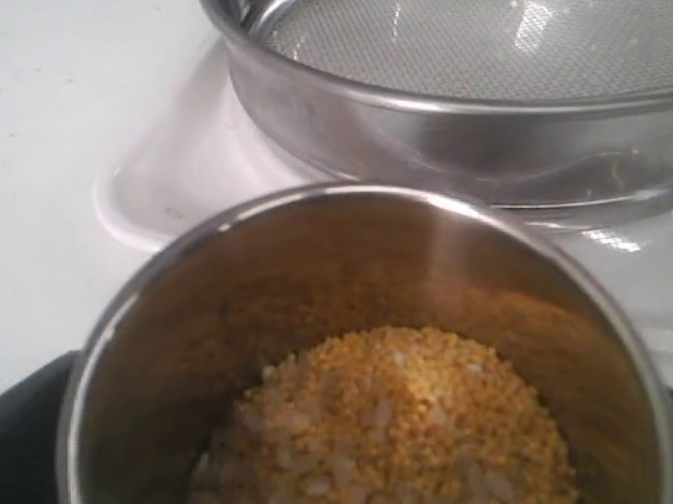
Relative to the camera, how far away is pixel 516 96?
0.23m

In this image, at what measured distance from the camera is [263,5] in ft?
0.84

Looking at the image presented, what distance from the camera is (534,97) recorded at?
0.23m

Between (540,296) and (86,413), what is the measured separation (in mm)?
72

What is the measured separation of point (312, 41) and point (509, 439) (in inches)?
7.64

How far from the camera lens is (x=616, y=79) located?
0.749ft

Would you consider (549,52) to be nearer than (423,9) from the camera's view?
Yes

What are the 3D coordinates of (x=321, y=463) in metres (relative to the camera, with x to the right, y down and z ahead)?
(-0.003, 0.037, 0.108)

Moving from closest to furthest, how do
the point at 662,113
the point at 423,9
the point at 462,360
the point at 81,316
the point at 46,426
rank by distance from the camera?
the point at 46,426 < the point at 462,360 < the point at 662,113 < the point at 81,316 < the point at 423,9

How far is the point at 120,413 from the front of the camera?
3.69 inches

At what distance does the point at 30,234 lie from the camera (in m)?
0.20

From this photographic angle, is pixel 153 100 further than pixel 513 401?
Yes

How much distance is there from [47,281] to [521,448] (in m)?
0.14

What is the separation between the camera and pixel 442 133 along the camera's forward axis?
154 millimetres

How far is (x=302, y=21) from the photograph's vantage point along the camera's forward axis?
26.2 cm

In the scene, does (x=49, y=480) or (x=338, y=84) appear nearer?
(x=49, y=480)

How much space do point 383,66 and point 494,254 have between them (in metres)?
0.16

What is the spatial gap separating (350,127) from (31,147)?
0.13 meters

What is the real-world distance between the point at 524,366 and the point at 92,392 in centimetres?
7.4

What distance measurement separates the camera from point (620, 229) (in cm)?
18.8

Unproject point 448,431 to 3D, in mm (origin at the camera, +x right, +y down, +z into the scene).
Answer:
(19, 31, 107)

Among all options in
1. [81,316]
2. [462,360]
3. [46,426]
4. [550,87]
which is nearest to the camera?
[46,426]

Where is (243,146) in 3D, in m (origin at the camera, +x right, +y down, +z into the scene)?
(-0.034, -0.038, 0.221)
